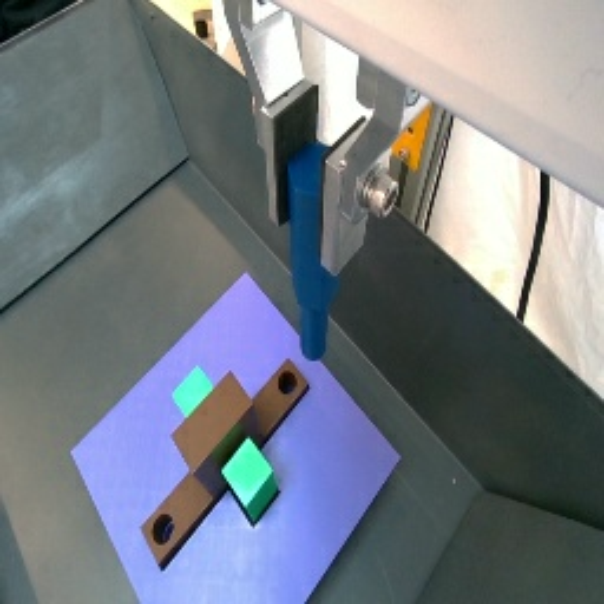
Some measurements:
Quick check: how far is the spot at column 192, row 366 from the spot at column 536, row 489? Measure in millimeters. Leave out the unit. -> 347
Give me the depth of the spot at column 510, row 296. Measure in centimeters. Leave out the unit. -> 41.6
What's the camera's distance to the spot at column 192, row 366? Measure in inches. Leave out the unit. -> 15.5
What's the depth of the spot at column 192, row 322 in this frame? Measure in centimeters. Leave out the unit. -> 47.7
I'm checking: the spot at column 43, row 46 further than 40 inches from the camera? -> nope
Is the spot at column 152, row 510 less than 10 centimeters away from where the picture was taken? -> nope
